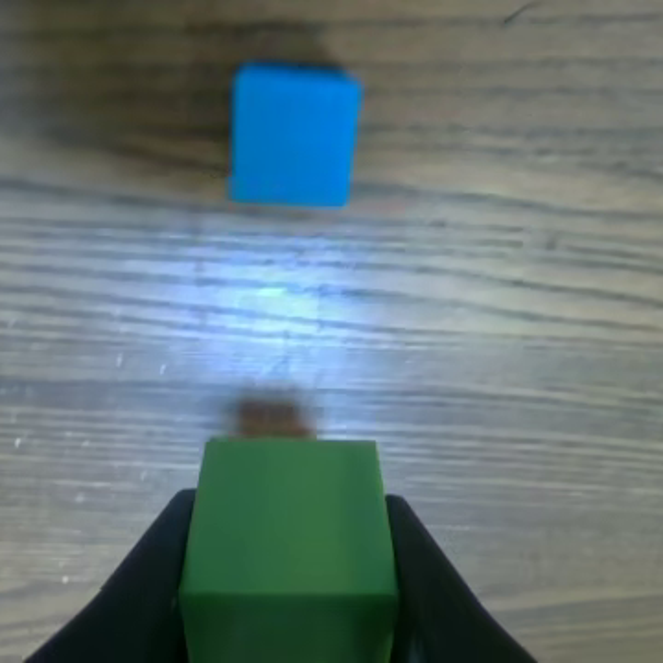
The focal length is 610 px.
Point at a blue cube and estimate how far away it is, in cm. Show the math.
Location: (295, 135)
Edge pixels: (230, 130), (355, 139)
Apparent size = sqrt((355 - 230)^2 + (139 - 130)^2) = 125 px
Physical size: about 2.6 cm
Depth = focal length * physical size / apparent size = 610 * 2.6 / 125 = 12.7 cm
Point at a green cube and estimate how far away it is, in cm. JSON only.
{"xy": [288, 571], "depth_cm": 7.2}
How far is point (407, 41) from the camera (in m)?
0.15
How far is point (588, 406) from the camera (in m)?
0.20
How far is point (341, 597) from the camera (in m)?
0.07
